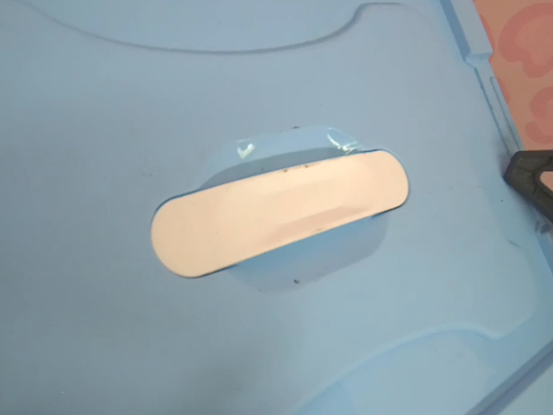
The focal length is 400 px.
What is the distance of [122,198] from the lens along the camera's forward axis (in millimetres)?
117

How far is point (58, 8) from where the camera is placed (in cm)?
12.5

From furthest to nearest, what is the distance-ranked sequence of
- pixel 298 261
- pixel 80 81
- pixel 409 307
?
1. pixel 409 307
2. pixel 298 261
3. pixel 80 81

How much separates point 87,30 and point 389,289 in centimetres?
13.6

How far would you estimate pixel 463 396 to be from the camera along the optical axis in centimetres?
16.4

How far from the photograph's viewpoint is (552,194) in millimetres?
221

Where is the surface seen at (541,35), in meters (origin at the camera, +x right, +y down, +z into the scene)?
(0.296, -0.178, 0.497)

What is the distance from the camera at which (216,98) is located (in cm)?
14.5

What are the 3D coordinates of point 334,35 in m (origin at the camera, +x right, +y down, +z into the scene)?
(0.025, -0.070, 0.188)

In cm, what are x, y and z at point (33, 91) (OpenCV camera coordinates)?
(-6.9, -3.0, 11.3)

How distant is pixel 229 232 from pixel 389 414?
85 millimetres

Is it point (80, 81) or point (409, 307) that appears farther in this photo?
point (409, 307)

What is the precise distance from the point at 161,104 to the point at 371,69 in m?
0.103

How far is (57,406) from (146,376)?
22 millimetres

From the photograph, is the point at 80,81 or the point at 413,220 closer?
the point at 80,81

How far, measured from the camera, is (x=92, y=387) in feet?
0.320

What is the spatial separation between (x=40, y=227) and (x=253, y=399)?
0.076 meters

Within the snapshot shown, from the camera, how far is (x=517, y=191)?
22.9cm

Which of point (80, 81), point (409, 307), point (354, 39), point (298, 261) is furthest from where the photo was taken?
point (354, 39)

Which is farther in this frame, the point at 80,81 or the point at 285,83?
the point at 285,83

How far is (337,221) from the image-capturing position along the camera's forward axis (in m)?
0.153

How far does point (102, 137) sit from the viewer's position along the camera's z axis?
0.120 metres

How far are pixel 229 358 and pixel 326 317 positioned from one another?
39mm
